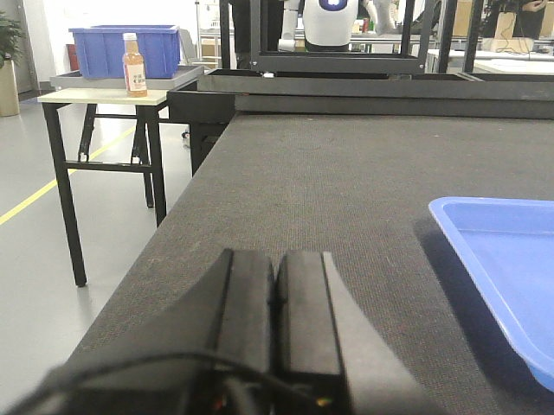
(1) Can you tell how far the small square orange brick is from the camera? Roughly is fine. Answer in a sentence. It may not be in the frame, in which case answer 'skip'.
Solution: skip
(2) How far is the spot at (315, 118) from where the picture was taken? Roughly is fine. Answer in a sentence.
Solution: The spot at (315, 118) sits 92 centimeters from the camera.
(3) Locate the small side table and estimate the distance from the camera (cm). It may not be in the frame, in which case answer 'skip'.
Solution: (99, 97), 126 centimeters
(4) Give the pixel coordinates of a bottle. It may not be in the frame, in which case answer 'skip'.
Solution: (134, 65)
